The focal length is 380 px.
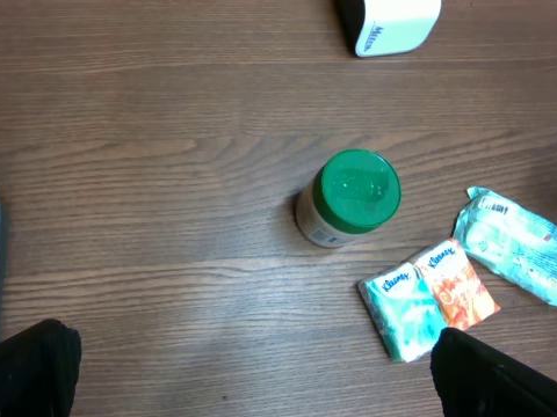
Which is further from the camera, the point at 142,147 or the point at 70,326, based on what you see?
the point at 142,147

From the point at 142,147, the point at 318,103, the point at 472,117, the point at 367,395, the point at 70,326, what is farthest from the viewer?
the point at 472,117

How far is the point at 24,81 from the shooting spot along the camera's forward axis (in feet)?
1.167

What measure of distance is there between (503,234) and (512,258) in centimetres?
2.4

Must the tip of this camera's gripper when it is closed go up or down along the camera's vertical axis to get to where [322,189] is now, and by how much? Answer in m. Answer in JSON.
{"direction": "up", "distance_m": 0.049}

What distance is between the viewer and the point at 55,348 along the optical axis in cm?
8.4

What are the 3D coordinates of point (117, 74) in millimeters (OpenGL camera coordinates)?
(-166, 138, -377)

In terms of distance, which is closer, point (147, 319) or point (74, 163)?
point (147, 319)

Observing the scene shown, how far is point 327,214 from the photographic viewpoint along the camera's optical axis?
0.966ft

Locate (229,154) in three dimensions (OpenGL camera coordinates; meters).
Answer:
(-0.050, 0.054, -0.375)

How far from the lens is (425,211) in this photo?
0.398 meters

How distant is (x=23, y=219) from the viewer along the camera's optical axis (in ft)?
1.047

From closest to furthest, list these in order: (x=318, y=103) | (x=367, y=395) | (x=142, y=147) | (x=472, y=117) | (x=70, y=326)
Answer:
(x=70, y=326) < (x=367, y=395) < (x=142, y=147) < (x=318, y=103) < (x=472, y=117)

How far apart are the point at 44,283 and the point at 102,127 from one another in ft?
0.505

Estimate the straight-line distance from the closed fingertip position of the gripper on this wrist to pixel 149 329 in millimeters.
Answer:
253

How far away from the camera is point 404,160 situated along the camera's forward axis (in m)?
0.411

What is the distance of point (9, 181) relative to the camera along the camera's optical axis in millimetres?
326

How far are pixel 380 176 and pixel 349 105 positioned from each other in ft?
0.476

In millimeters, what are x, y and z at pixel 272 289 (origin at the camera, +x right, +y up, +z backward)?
(-6, -74, -345)

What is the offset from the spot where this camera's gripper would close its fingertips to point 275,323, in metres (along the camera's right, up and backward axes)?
(0.004, -0.069, -0.242)

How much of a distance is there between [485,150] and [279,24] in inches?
10.74

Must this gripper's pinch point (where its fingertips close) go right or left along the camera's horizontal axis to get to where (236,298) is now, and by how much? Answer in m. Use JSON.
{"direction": "left", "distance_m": 0.031}

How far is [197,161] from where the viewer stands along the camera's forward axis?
0.366 metres

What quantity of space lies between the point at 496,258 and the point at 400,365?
0.450 feet

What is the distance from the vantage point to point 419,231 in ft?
1.281

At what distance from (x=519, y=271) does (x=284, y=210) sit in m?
0.226

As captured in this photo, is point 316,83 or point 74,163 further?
point 316,83
